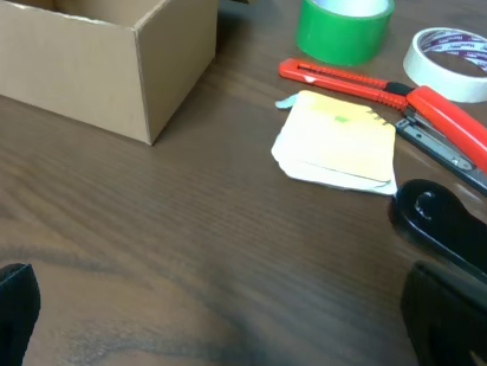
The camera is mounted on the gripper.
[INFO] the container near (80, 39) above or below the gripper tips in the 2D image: above
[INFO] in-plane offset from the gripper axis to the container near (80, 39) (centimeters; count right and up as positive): -8.7, 3.5
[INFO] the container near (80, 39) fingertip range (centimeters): 20.0
